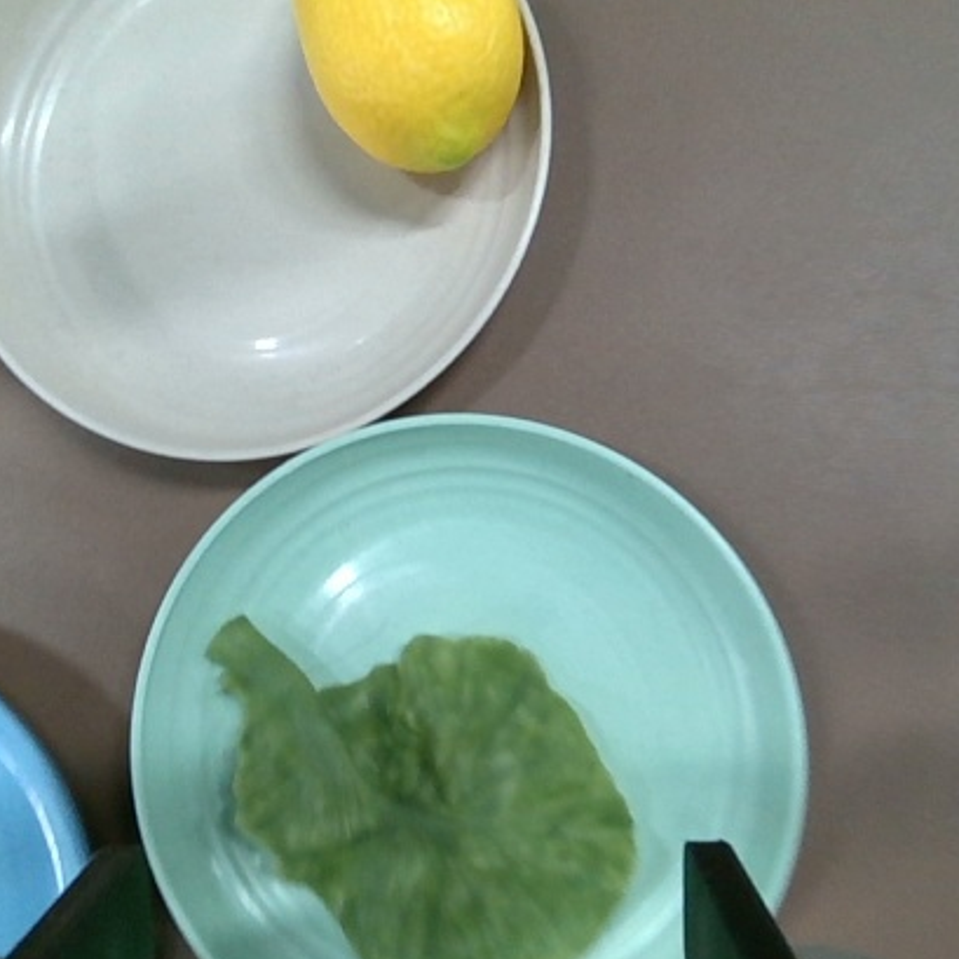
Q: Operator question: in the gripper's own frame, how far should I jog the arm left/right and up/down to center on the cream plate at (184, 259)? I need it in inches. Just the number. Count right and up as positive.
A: (-3.3, 5.2)
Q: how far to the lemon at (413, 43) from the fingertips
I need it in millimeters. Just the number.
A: 198
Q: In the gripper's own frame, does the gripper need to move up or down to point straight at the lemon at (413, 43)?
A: up
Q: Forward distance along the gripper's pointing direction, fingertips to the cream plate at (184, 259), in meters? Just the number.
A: 0.150
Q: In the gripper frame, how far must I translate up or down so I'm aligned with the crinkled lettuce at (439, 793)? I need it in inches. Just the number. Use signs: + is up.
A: -1.2
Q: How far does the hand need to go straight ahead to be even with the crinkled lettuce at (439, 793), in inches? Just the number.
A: 4.0
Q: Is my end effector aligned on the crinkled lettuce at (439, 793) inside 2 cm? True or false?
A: False.
